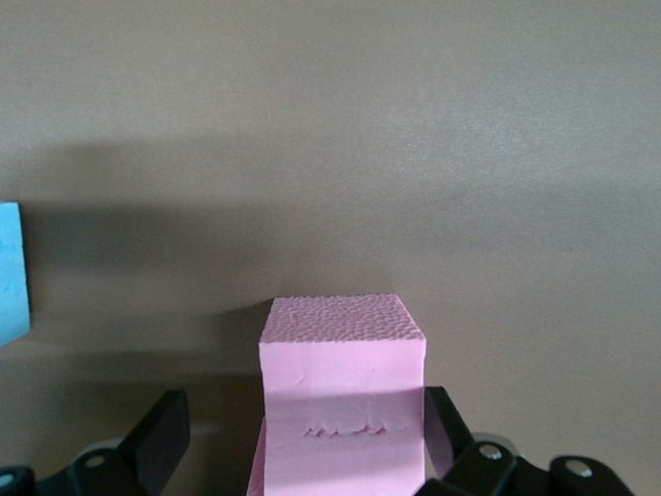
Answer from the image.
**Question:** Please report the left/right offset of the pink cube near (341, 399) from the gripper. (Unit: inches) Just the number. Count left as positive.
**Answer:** -0.5

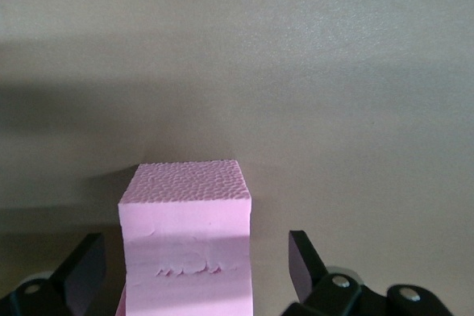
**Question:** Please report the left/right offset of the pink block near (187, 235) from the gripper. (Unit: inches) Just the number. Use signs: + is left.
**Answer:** 0.1

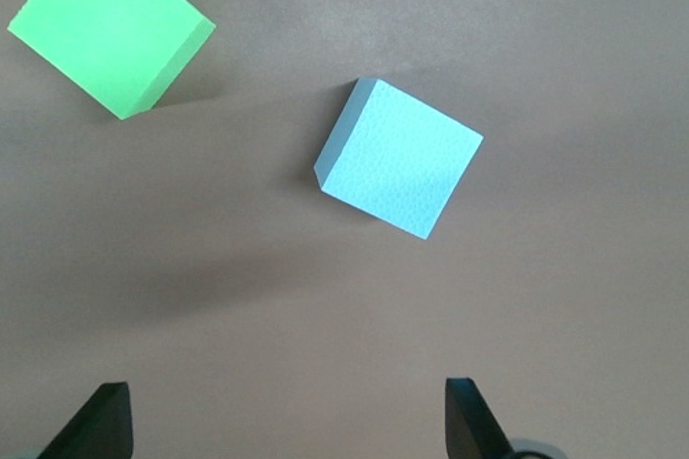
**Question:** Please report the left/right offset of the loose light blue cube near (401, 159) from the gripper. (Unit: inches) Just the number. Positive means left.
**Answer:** -1.9

